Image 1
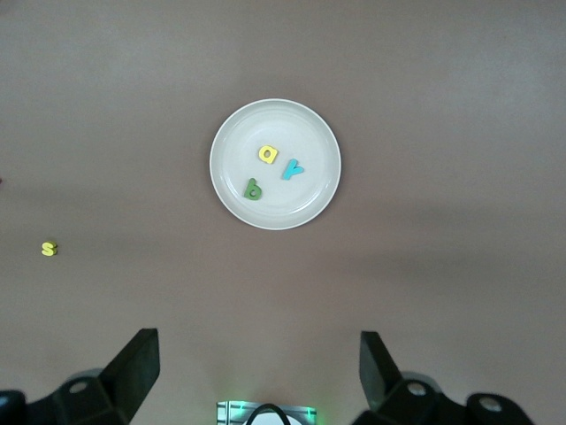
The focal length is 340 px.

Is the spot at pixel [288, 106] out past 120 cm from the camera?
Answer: no
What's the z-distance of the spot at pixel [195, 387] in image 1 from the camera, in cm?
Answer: It's roughly 66.9 cm from the lens.
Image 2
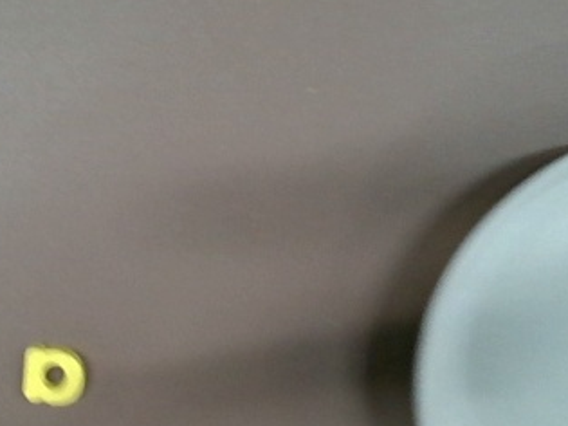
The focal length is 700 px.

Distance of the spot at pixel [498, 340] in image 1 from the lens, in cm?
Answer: It's roughly 61.7 cm from the lens.
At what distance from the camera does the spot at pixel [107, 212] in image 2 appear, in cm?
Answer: Roughly 28.5 cm.
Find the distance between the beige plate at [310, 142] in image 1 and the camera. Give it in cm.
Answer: Roughly 52.5 cm from the viewpoint.
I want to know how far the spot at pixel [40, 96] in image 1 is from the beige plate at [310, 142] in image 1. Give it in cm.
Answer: The distance is about 42.3 cm.
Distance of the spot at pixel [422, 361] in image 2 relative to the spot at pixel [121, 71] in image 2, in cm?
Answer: The distance is about 16.8 cm.
